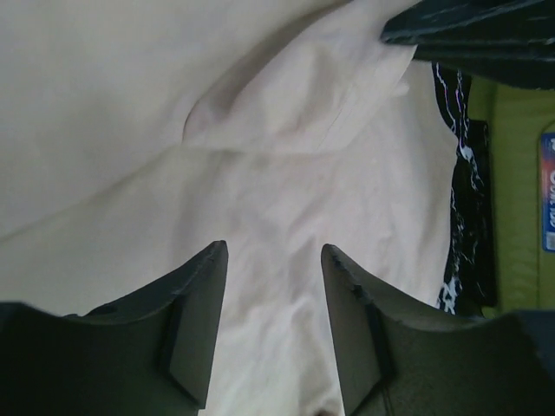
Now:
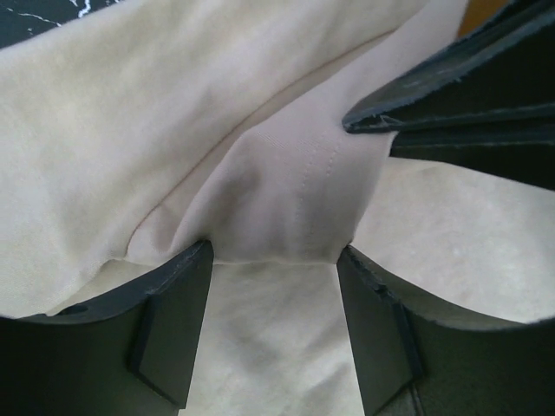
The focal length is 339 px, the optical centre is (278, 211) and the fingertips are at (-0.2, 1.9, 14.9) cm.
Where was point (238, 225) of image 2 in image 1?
[269, 121]
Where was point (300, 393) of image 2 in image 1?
[288, 256]
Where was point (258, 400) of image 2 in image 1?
[267, 260]
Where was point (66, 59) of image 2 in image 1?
out of view
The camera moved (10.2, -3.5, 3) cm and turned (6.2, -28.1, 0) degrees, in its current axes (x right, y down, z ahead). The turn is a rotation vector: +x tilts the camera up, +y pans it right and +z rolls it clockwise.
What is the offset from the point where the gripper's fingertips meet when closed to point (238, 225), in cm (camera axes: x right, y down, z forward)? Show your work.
Same point in image 1: (269, 121)
Lens distortion: small
With the camera's turn undone = (269, 121) rotated by (-6.2, 28.1, 0) degrees = (446, 152)
Disparity in x = 446 − 238 = 208 px
Pixels from centre = 446 − 278 = 168 px
Depth = (focal length × move right − pixels from centre × move ahead) / disparity = (339 × 10.2 − 168 × 3) / 208 = (3457.8 − 504) / 208 = 2953.8 / 208 = 14.2 cm
Right of the camera = (x − centre x) × depth / focal length = (238 − 278) × 14.2 / 339 = -1.7 cm
Down from the camera = (y − centre y) × depth / focal length = (225 − 211) × 14.2 / 339 = 0.6 cm
From the fingertips = (right, down, depth) − fingertips = (-1.7, 0.6, 14.2) − (-0.2, 1.9, 14.9) = (-1.5, -1.3, -0.7) cm
Between the fingers? maybe
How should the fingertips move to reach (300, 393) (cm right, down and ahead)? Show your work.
Same point in image 1: (288, 256)
Lens distortion: small
With the camera's turn undone = (288, 256) rotated by (-6.2, 28.1, 0) degrees = (475, 305)
Disparity in x = 475 − 300 = 175 px
Pixels from centre = 475 − 278 = 197 px
Depth = (focal length × move right − pixels from centre × move ahead) / disparity = (339 × 10.2 − 197 × 3) / 175 = (3457.8 − 591) / 175 = 2866.8 / 175 = 16.4 cm
Right of the camera = (x − centre x) × depth / focal length = (300 − 278) × 16.4 / 339 = 1.1 cm
Down from the camera = (y − centre y) × depth / focal length = (393 − 211) × 16.4 / 339 = 8.8 cm
From the fingertips = (right, down, depth) − fingertips = (1.1, 8.8, 16.4) − (-0.2, 1.9, 14.9) = (1.3, 6.9, 1.5) cm
Between the fingers? no
